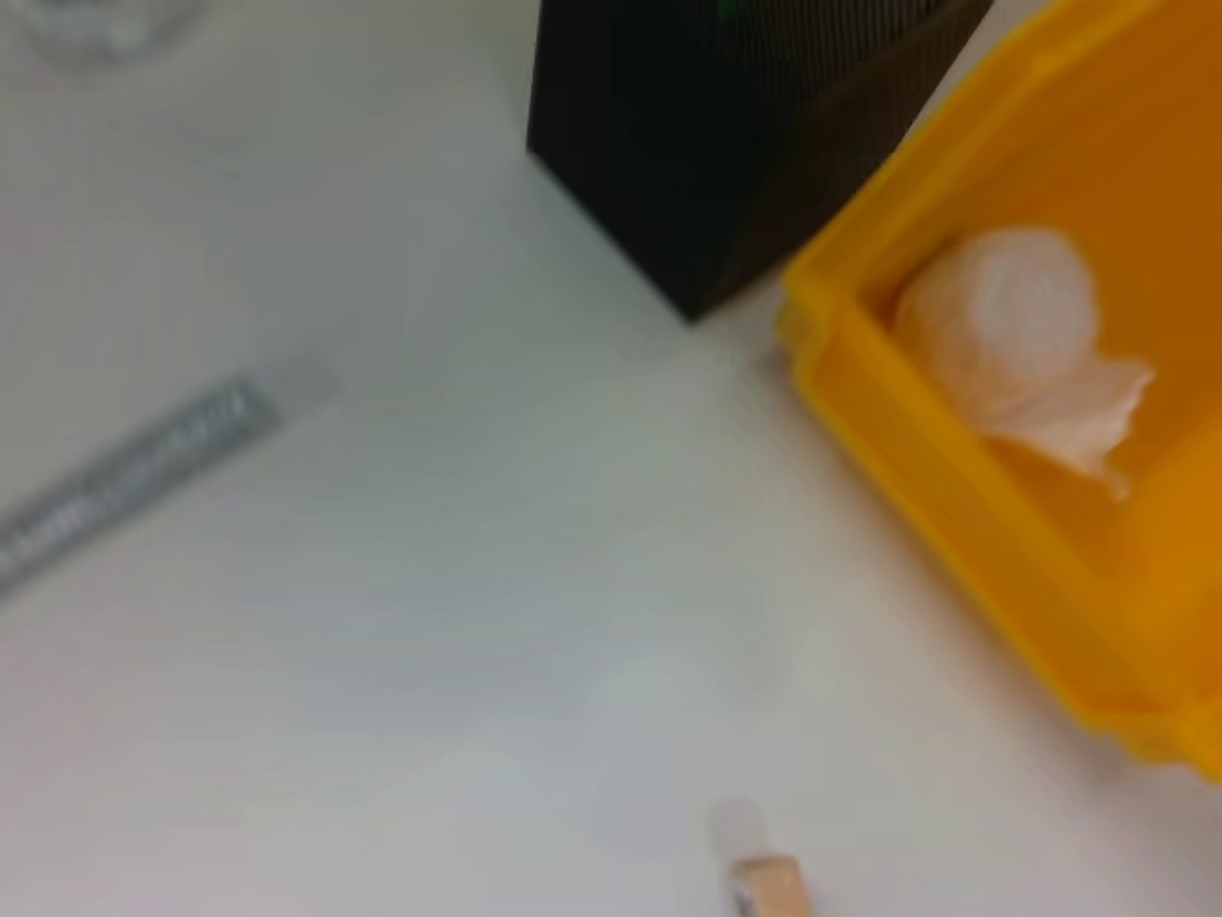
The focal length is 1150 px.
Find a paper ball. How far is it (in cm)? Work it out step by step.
Pixel: (1022, 344)
Edges: (947, 251), (1120, 442)
Apparent span = sqrt((1120 - 947)**2 + (442 - 251)**2) = 258 px
True span ~ 6.4 cm
Depth = focal length * true span / apparent span = 1150 * 6.4 / 258 = 28.5 cm
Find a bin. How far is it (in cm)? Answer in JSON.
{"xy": [955, 518], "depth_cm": 25.9}
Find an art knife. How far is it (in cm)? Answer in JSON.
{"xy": [134, 480], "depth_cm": 27.6}
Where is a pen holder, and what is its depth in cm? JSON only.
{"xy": [726, 115], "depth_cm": 24.0}
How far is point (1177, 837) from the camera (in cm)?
29.0
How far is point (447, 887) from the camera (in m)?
0.261
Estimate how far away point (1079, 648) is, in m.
0.251
